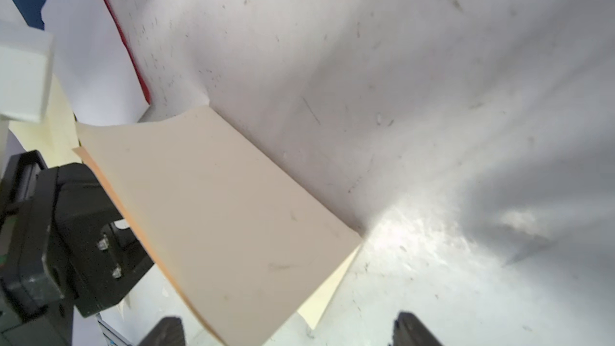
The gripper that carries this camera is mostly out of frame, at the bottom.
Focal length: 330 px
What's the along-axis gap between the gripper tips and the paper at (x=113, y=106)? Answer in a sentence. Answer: The along-axis distance from the fingertips to the paper at (x=113, y=106) works out to 19.6 centimeters.
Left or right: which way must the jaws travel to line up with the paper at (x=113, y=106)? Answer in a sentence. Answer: The paper at (x=113, y=106) lies to the gripper's left.
